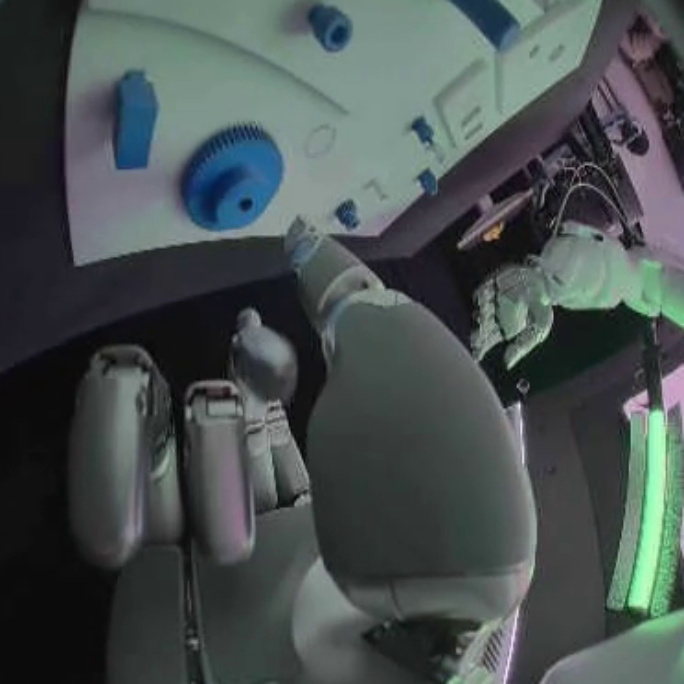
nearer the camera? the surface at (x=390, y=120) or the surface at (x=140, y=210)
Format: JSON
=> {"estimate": "surface at (x=140, y=210)"}
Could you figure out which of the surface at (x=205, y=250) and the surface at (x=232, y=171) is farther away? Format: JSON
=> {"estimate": "surface at (x=205, y=250)"}
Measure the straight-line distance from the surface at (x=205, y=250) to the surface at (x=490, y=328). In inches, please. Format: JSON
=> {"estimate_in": 14.4}
